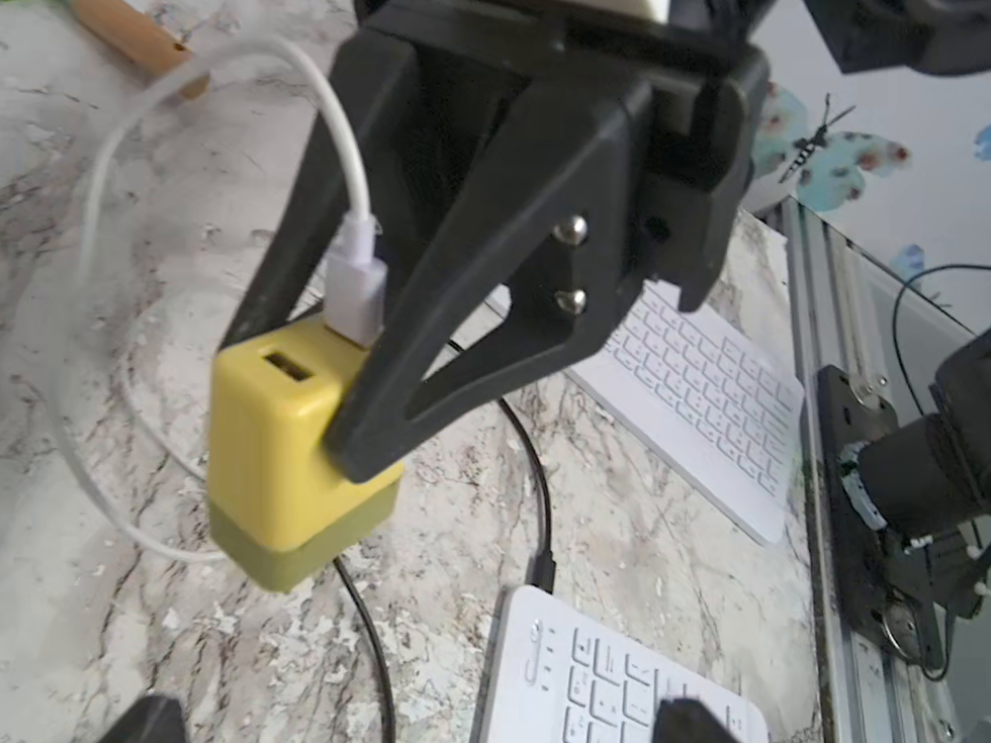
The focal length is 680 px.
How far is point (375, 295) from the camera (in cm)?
12.8
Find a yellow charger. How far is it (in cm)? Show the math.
Pixel: (292, 514)
Endpoints: (253, 338), (328, 562)
Span in the image = sqrt((328 - 253)**2 + (562 - 338)**2) = 236 px
Real span ~ 4.5 cm
Distance from the camera = focal length * real span / span in the image = 680 * 4.5 / 236 = 13.0 cm
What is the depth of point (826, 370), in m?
0.510
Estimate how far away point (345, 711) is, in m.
0.266
